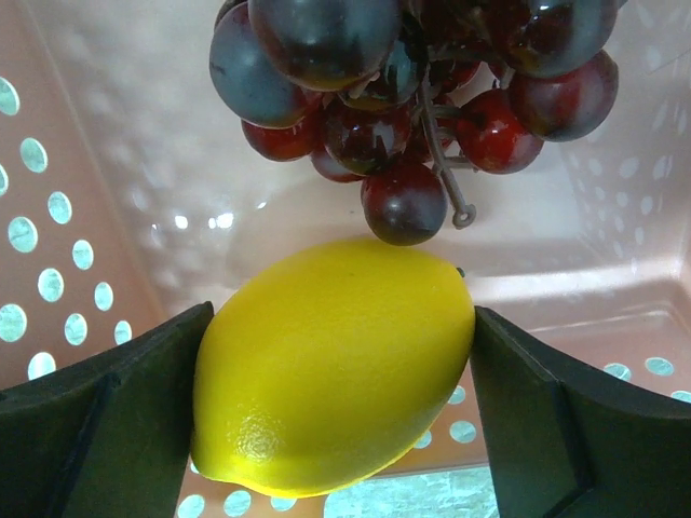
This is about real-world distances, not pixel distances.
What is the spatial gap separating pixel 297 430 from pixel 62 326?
0.226 feet

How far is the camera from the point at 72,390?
80 millimetres

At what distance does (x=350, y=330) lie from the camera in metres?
0.107

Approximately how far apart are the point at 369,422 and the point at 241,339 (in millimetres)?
35

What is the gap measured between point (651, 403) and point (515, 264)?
98 mm

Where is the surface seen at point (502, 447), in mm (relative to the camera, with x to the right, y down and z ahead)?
(38, 45, 110)

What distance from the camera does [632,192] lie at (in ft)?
0.493

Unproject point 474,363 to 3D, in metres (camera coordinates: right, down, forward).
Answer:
(0.038, 0.031, 0.138)

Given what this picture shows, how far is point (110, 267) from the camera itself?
0.470 feet

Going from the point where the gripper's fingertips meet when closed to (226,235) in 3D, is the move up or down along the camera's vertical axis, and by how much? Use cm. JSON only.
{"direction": "up", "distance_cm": 2.6}

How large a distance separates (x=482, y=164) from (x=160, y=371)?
0.090 metres

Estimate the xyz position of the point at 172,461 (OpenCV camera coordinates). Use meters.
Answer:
(-0.042, 0.049, 0.114)

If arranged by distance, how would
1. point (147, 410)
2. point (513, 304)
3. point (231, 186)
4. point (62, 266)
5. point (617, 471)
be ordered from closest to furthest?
point (617, 471), point (147, 410), point (62, 266), point (231, 186), point (513, 304)

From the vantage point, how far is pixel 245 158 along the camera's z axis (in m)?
0.143

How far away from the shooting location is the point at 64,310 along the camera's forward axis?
0.124 metres

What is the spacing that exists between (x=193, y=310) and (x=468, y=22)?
104 millimetres

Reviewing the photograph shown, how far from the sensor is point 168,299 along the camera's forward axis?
0.558ft

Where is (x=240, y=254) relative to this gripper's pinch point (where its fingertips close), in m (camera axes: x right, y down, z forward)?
(-0.035, -0.020, 0.011)

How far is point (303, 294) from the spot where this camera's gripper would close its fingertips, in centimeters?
3.8

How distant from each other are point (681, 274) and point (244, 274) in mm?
157

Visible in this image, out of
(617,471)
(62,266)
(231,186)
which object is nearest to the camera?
(617,471)

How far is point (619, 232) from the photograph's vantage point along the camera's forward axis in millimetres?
158

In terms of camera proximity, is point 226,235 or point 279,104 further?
point 226,235

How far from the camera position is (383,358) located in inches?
4.20

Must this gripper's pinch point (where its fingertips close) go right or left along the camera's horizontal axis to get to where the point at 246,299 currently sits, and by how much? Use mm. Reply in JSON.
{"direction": "left", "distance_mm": 24}

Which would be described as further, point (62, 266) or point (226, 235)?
point (226, 235)

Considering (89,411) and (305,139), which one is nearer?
(89,411)
